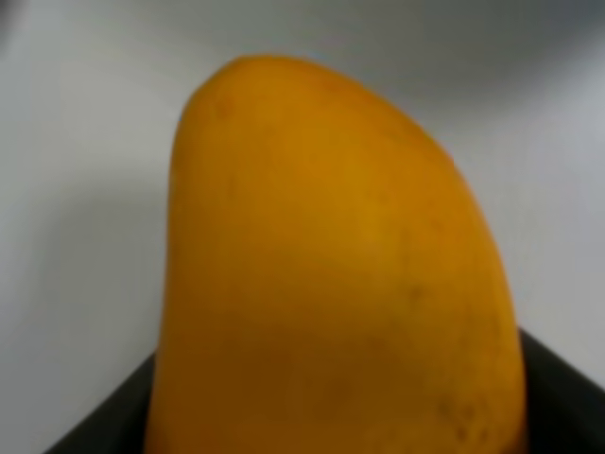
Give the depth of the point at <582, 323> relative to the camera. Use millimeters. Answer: 127 millimeters.
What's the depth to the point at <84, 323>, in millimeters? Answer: 129 millimeters.
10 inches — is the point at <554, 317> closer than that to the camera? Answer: Yes.
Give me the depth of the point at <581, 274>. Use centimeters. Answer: 12.8 centimeters.
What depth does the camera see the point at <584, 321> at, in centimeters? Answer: 12.7 centimeters.
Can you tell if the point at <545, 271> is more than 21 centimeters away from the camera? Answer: No.
